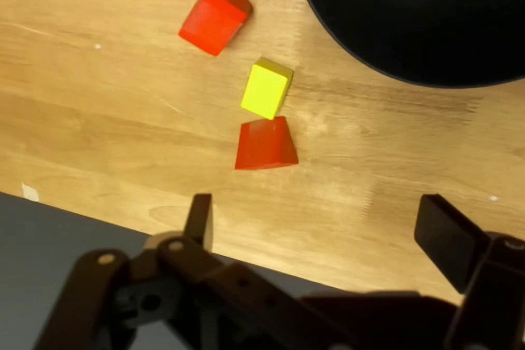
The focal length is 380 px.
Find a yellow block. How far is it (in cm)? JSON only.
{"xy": [265, 91], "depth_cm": 28.5}
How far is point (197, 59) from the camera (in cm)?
31.1
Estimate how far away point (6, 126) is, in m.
0.431
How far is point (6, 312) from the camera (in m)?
0.739
